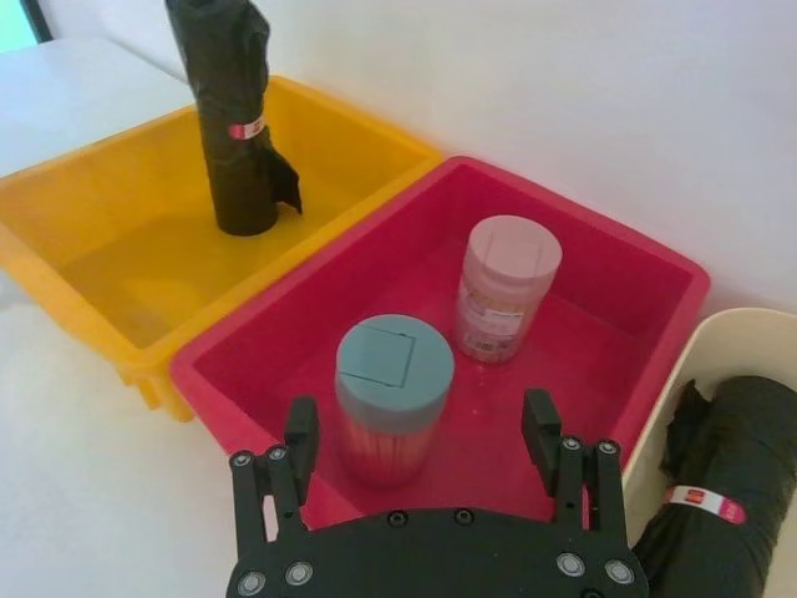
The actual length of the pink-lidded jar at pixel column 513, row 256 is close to 0.088 meters.
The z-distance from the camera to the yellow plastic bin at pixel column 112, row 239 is 0.351 meters.
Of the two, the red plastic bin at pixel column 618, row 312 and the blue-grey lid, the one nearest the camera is the blue-grey lid.
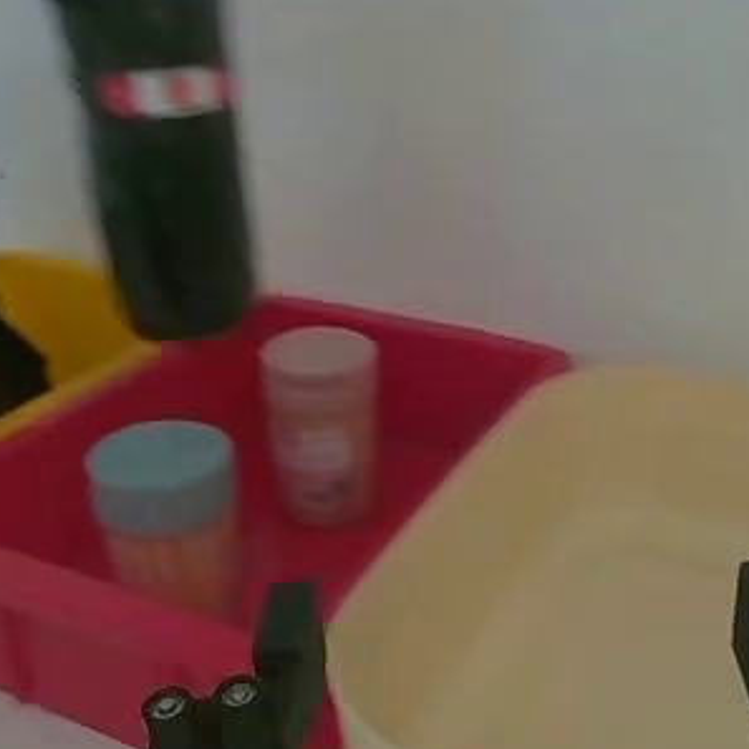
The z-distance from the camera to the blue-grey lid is 0.341 meters.
